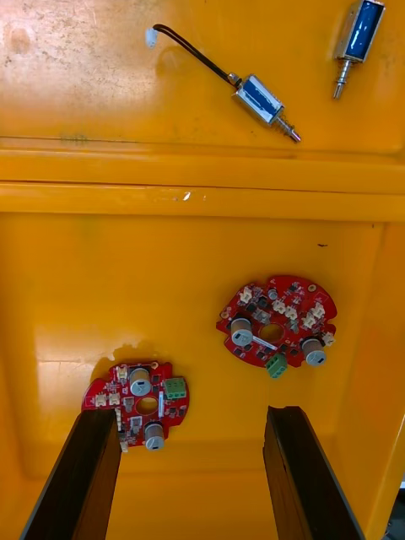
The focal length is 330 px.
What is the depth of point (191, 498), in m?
0.32
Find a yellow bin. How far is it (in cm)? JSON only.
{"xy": [122, 197], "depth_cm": 16.9}
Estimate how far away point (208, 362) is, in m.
0.28
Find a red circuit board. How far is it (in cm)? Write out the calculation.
Pixel: (301, 295)
Edge pixels: (218, 321), (328, 321)
Apparent size = 328 − 218 = 110 px
Actual size ≈ 8.7 cm
Depth = focal length × actual size / apparent size = 330 × 8.7 / 110 = 26.1 cm
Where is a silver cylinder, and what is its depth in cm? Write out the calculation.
Pixel: (139, 381)
Edge pixels: (140, 368), (140, 396)
Apparent size = 396 − 368 = 28 px
Actual size ≈ 2.1 cm
Depth = focal length × actual size / apparent size = 330 × 2.1 / 28 = 24.8 cm
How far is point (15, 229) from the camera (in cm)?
23.5
